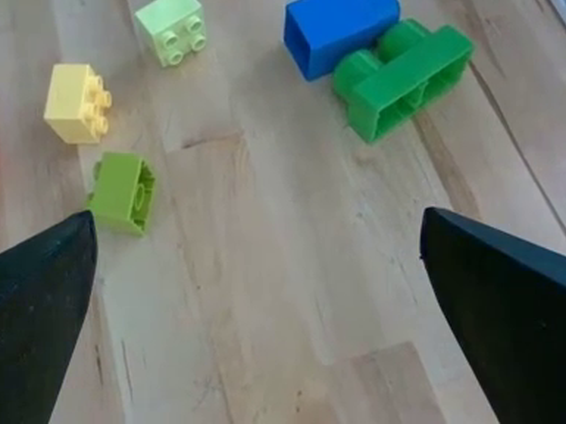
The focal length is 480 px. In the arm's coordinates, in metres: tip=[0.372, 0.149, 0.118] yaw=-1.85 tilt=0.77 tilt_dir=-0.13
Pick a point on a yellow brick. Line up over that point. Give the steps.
Yellow brick: pixel (77, 103)
Where the gripper would land: (289, 301)
Offset right in the picture ≈ -0.099 m
Offset up in the picture ≈ 0.092 m
Picture right, in the arm's axes = (cos(yaw), sin(yaw)) = (cos(-1.85), sin(-1.85)) = (-0.276, -0.961)
Picture up, in the arm's axes = (-sin(yaw), cos(yaw)) = (0.961, -0.276)
Move = offset right × picture right + offset up × picture up = -0.099 × (-0.276, -0.961) + 0.092 × (0.961, -0.276) = (0.116, 0.070) m
Goal = tip + move = (0.372, 0.149) + (0.116, 0.070) = (0.488, 0.219) m
Length of the move = √(0.116² + 0.070²) = 0.135 m
Lined up already (within 0.02 m)? 0.135 ≥ 0.02, so no
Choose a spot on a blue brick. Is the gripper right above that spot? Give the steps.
Blue brick: pixel (337, 27)
Where the gripper would land: (289, 301)
Offset right in the picture ≈ 0.032 m
Offset up in the picture ≈ 0.131 m
Picture right, in the arm's axes = (cos(yaw), sin(yaw)) = (cos(-1.85), sin(-1.85)) = (-0.276, -0.961)
Picture up, in the arm's axes = (-sin(yaw), cos(yaw)) = (0.961, -0.276)
Move = offset right × picture right + offset up × picture up = 0.032 × (-0.276, -0.961) + 0.131 × (0.961, -0.276) = (0.117, -0.067) m
Goal = tip + move = (0.372, 0.149) + (0.117, -0.067) = (0.489, 0.082) m
Length of the move = √(0.117² + (-0.067)²) = 0.135 m
Lined up (within 0.02 m)? 0.135 ≥ 0.02, so no
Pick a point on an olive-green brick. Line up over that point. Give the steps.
Olive-green brick: pixel (122, 193)
Where the gripper would land: (289, 301)
Offset right in the picture ≈ -0.072 m
Offset up in the picture ≈ 0.045 m
Picture right, in the arm's axes = (cos(yaw), sin(yaw)) = (cos(-1.85), sin(-1.85)) = (-0.276, -0.961)
Picture up, in the arm's axes = (-sin(yaw), cos(yaw)) = (0.961, -0.276)
Move = offset right × picture right + offset up × picture up = -0.072 × (-0.276, -0.961) + 0.045 × (0.961, -0.276) = (0.063, 0.057) m
Goal = tip + move = (0.372, 0.149) + (0.063, 0.057) = (0.435, 0.206) m
Length of the move = √(0.063² + 0.057²) = 0.085 m
Lined up already (within 0.02 m)? 0.085 ≥ 0.02, so no
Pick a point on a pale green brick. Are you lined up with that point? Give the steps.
Pale green brick: pixel (172, 25)
Where the gripper would land: (289, 301)
Offset right in the picture ≈ -0.053 m
Offset up in the picture ≈ 0.138 m
Picture right, in the arm's axes = (cos(yaw), sin(yaw)) = (cos(-1.85), sin(-1.85)) = (-0.276, -0.961)
Picture up, in the arm's axes = (-sin(yaw), cos(yaw)) = (0.961, -0.276)
Move = offset right × picture right + offset up × picture up = -0.053 × (-0.276, -0.961) + 0.138 × (0.961, -0.276) = (0.147, 0.013) m
Goal = tip + move = (0.372, 0.149) + (0.147, 0.013) = (0.519, 0.162) m
Length of the move = √(0.147² + 0.013²) = 0.148 m
Lined up (within 0.02 m)? 0.148 ≥ 0.02, so no
